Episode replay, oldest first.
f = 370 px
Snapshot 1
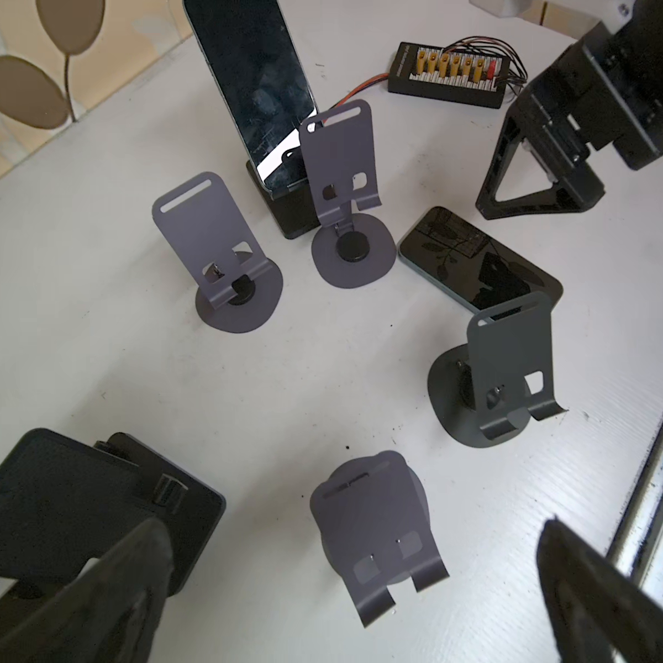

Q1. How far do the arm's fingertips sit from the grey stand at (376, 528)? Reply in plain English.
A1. Right now, the grey stand at (376, 528) is 13.0 cm from the gripper tips.

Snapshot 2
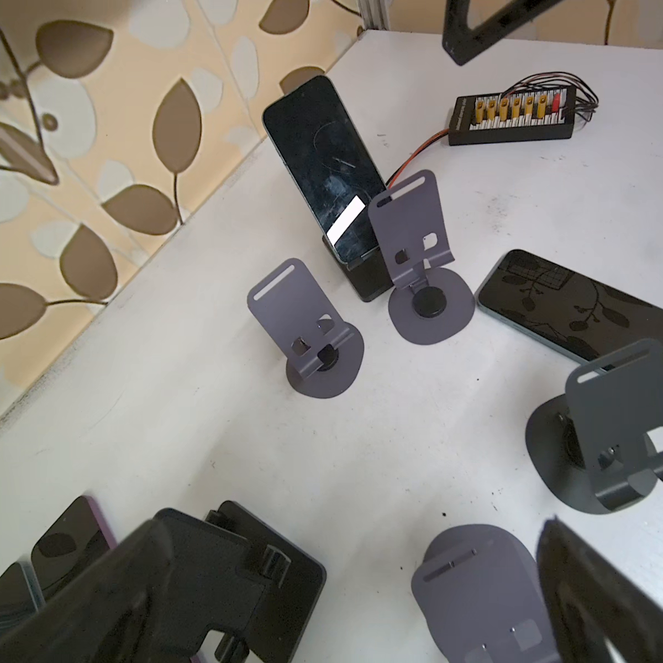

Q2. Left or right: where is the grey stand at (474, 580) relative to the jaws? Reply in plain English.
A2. Compared with the jaws, the grey stand at (474, 580) is off to the right.

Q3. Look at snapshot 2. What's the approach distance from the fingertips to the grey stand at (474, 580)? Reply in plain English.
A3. The grey stand at (474, 580) lies ahead of the gripper tips, along the gripper axis, by 5.4 cm.

